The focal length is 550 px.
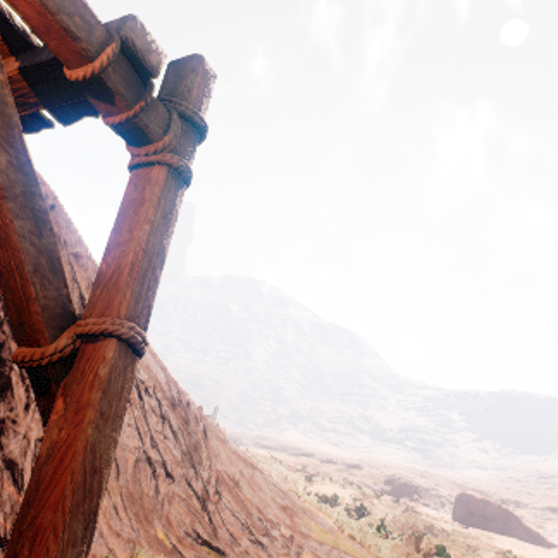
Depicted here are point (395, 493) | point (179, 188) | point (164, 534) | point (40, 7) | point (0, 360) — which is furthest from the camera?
point (395, 493)

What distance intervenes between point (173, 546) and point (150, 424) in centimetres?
137

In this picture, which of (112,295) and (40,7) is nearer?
(40,7)

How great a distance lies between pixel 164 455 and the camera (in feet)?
20.5

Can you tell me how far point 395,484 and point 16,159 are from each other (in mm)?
55238

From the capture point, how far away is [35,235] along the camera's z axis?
2.20 meters

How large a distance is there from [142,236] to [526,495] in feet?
245

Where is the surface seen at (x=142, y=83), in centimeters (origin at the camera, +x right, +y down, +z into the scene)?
(-66, -95, 251)

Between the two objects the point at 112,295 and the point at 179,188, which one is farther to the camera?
the point at 179,188

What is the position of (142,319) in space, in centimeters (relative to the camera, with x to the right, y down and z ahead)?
(-62, 16, 246)

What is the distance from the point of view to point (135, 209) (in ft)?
8.42

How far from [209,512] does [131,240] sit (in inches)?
185

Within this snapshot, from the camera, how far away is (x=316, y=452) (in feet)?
221

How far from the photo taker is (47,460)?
220 centimetres

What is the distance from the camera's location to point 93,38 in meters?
2.21

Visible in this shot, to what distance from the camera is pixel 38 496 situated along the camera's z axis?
7.06 feet

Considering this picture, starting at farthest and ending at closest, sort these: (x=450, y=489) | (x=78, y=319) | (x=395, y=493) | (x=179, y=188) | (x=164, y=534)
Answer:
1. (x=450, y=489)
2. (x=395, y=493)
3. (x=164, y=534)
4. (x=179, y=188)
5. (x=78, y=319)

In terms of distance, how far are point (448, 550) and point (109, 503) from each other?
909 inches

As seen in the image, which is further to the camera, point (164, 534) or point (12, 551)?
point (164, 534)

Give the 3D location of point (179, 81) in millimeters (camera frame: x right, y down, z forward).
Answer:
(-544, -1080, 2847)

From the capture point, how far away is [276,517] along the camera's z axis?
24.7ft

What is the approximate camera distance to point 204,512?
620 cm

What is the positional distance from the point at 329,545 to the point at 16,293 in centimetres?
669
